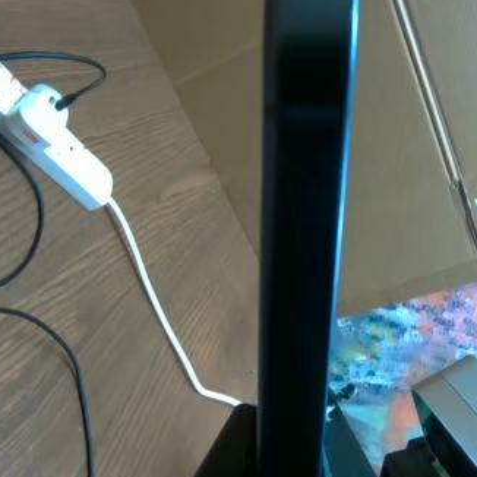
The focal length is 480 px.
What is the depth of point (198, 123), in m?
0.964
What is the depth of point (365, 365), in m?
1.153
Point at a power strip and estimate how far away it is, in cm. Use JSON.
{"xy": [18, 110], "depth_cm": 47.7}
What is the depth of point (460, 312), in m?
1.046
